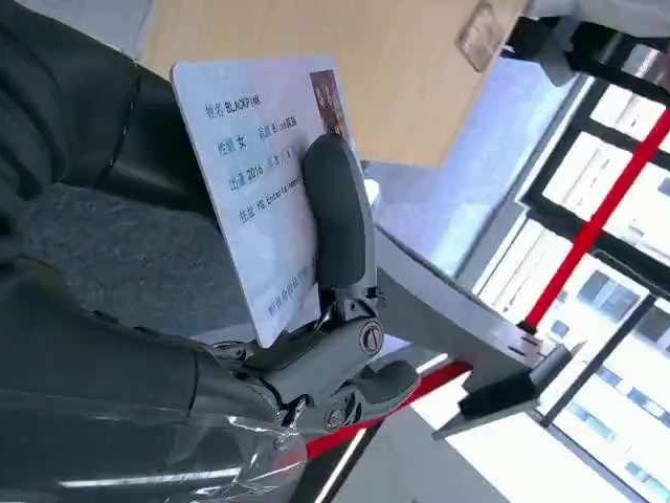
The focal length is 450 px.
What's the length of the vector from the point at 56,250 to the point at 559,171?
A: 482 centimeters
B: 205 centimeters
C: 314 centimeters
C
between the point at 402,139 and the point at 56,250 which is further from camera
A: the point at 402,139
B: the point at 56,250
B
How long would a straight line from the point at 428,472 to the point at 402,139 be?
A: 291 centimeters
B: 66 centimeters
C: 139 centimeters
D: 612 centimeters
A
does the camera sit more than 200 centimeters from the point at 559,171
A: No
B: Yes
B
Which is further off, the point at 148,39 or the point at 575,208?
A: the point at 575,208
B: the point at 148,39
A
depth of the point at 634,224
A: 294 centimeters
B: 432 centimeters
A
Taking depth into account, what's the distance between the point at 575,208 and the point at 634,224?
A: 23 centimeters
B: 38 centimeters
B
